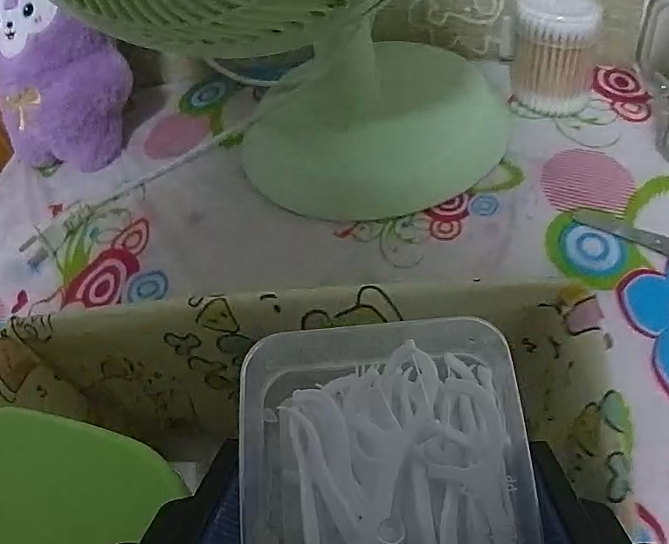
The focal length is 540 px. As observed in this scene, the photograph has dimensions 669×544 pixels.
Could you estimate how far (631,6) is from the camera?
1.053 ft

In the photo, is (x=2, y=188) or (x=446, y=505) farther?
(x=2, y=188)

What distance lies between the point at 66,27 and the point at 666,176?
1.338 feet

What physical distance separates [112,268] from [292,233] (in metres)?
0.117

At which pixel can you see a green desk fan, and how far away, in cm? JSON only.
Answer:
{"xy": [373, 147], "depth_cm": 30.4}

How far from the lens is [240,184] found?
0.337 meters

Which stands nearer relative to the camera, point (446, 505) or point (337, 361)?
point (446, 505)

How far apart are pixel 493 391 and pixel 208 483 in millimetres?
61

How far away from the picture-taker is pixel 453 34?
1.246 feet

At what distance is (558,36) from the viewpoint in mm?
282

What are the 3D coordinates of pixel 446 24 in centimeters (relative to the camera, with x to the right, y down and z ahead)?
(8.1, -19.0, 37.4)

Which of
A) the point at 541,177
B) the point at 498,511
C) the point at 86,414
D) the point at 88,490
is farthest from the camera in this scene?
the point at 541,177

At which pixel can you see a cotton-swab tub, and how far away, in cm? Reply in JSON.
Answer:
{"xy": [556, 55], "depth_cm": 29.3}

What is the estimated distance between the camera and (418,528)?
0.095 meters

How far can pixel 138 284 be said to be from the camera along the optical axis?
30.1cm

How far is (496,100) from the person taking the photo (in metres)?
0.325

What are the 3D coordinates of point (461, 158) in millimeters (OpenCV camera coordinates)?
(72, -66, 299)

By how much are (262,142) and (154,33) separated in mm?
141

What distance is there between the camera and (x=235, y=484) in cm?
10.1

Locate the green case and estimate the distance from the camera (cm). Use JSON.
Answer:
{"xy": [41, 505], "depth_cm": 11.4}
